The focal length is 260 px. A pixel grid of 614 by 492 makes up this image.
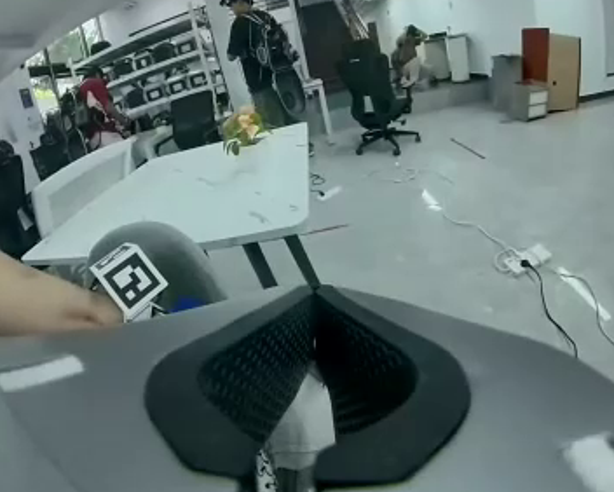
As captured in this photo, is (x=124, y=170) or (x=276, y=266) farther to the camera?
(x=276, y=266)

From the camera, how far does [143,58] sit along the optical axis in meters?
2.386

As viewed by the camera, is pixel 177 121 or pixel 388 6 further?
pixel 388 6

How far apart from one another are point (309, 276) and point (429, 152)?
167.5 centimetres

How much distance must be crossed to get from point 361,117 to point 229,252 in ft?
5.282

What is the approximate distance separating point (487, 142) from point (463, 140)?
9.39 inches

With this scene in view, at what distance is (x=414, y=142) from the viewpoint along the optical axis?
7.771ft

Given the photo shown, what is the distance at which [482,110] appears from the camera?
8.553ft

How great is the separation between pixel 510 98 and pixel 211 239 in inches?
137.91

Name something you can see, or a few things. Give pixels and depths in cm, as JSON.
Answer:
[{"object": "grey chair", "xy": [171, 252], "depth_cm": 36.3}]

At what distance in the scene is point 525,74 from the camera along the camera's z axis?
2.022 m

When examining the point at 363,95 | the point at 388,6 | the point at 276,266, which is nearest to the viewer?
the point at 276,266

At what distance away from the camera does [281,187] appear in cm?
49.6

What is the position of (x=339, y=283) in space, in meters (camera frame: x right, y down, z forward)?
(0.151, 0.182, 1.296)

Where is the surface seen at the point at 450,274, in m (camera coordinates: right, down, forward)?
(0.641, 0.159, 1.141)

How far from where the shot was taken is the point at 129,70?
244.9cm

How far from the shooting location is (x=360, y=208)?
5.645ft

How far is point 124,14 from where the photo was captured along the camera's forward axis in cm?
475.3
